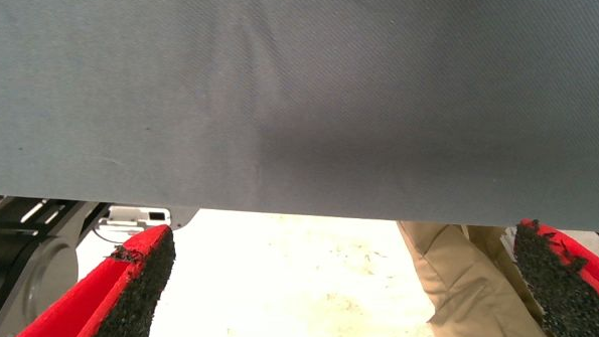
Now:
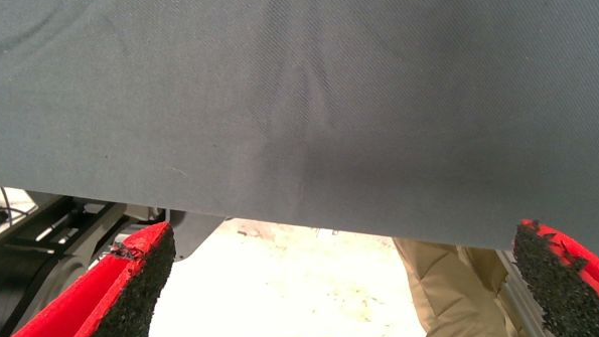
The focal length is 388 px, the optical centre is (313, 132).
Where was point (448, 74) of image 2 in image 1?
[427, 25]
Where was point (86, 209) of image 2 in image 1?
hidden
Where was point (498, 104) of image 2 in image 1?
[492, 59]
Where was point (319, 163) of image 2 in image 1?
[277, 142]
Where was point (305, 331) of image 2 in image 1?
[311, 287]
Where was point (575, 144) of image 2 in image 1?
[586, 103]
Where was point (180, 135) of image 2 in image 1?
[104, 118]
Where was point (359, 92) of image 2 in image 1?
[316, 53]
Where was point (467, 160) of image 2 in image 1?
[455, 129]
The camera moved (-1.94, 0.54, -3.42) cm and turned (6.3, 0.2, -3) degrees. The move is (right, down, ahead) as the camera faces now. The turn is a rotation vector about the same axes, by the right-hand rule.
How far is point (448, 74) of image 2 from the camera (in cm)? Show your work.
Match in image 1: (427, 25)
Lens distortion: small
With the camera's turn undone = (427, 25) rotated by (-6.3, -0.2, 3) degrees = (427, 76)
Shift in x = 427 − 448 = -21 px
Pixels from centre = 427 − 313 = 114 px
Depth = (focal length × move right − pixels from centre × move ahead) ÷ shift = (388 × (-1.94) − 114 × (-3.42)) ÷ (-21) = (-752.72 − (-389.88)) ÷ (-21) = -362.84 ÷ (-21) = 17.3 cm
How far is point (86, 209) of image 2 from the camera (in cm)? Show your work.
Match in image 1: hidden, so can't triangulate
Depth ≈ 66.7 cm
